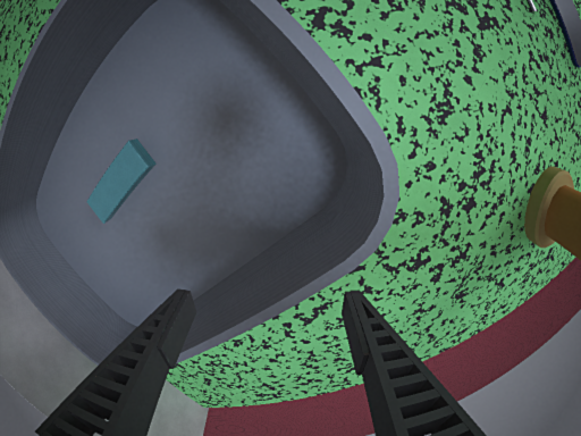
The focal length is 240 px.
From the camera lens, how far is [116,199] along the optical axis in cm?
14.6

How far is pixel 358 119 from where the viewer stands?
0.260 ft

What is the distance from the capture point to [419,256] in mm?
182

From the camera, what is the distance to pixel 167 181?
154 mm

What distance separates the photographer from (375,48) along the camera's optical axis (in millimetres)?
123

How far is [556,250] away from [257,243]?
394 millimetres

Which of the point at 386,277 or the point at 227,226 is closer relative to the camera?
the point at 227,226

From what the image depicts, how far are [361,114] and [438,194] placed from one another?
12.2cm

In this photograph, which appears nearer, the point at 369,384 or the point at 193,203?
the point at 369,384

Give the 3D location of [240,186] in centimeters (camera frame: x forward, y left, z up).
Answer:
(15.6, 3.3, 2.0)

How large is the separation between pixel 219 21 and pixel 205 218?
0.443 ft

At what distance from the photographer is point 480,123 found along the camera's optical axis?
0.14 meters

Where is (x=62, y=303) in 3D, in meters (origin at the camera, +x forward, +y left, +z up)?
(0.156, 0.227, -0.085)

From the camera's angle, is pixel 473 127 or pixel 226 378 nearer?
pixel 473 127

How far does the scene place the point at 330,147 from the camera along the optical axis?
0.481 ft

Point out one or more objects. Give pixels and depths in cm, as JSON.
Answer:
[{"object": "bin", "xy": [215, 184], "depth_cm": 15.6}, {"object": "block", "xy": [120, 179], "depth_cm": 14.0}]

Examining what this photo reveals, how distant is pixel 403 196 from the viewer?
0.16 metres

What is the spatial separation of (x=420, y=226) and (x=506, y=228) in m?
0.11
